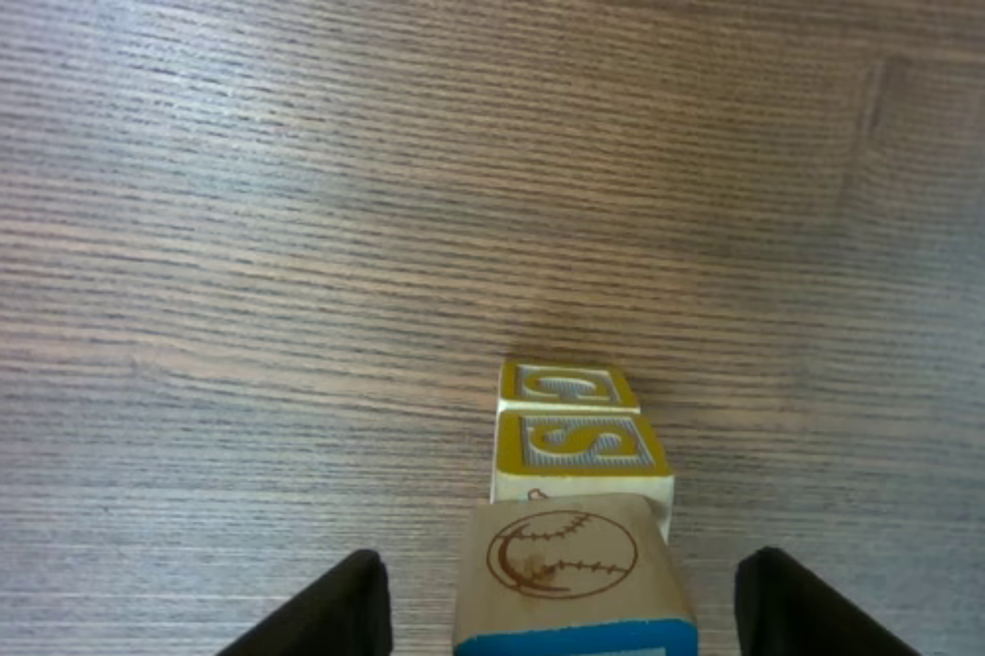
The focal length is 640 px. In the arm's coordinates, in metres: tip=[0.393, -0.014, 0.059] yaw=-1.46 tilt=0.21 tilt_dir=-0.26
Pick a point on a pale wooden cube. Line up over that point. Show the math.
Pale wooden cube: at (574, 627)
Going straight down, the gripper lands at: (565, 582)
Offset right in the picture ≈ 0.000 m
Offset up in the picture ≈ 0.008 m (measured parallel to the ground, though from here the point appears below the landing spot)
Picture right, in the arm's axes = (cos(yaw), sin(yaw)) = (cos(-1.46), sin(-1.46)) = (0.111, -0.994)
Picture up, in the arm's axes = (-sin(yaw), cos(yaw)) = (0.994, 0.111)
Move = offset right × picture right + offset up × picture up = 0.000 × (0.111, -0.994) + 0.008 × (0.994, 0.111) = (0.008, 0.001) m
Goal = tip + move = (0.393, -0.014) + (0.008, 0.001) = (0.401, -0.013) m
Length of the move = √(0.008² + 0.001²) = 0.008 m
Lined up before moving (within 0.02 m)? 0.008 < 0.02, so yes
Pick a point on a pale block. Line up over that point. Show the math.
Pale block: at (542, 385)
Going straight down, the gripper lands at: (565, 582)
Offset right in the picture ≈ -0.001 m
Offset up in the picture ≈ 0.014 m
Picture right, in the arm's axes = (cos(yaw), sin(yaw)) = (cos(-1.46), sin(-1.46)) = (0.111, -0.994)
Picture up, in the arm's axes = (-sin(yaw), cos(yaw)) = (0.994, 0.111)
Move = offset right × picture right + offset up × picture up = -0.001 × (0.111, -0.994) + 0.014 × (0.994, 0.111) = (0.014, 0.003) m
Goal = tip + move = (0.393, -0.014) + (0.014, 0.003) = (0.407, -0.011) m
Length of the move = √(0.014² + 0.003²) = 0.014 m
Lined up before moving (within 0.02 m)? 0.014 < 0.02, so yes
